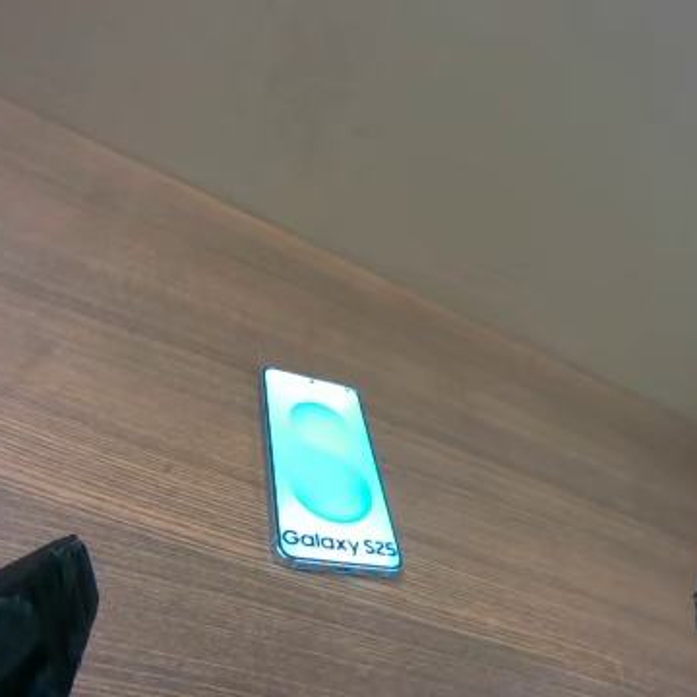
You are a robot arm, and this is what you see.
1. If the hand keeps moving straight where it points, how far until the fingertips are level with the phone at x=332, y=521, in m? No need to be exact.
0.18 m from the fingertips.
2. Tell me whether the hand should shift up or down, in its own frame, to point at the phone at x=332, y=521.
It's down.
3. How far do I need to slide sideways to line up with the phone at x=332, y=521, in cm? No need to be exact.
Roughly 4 cm to the left.
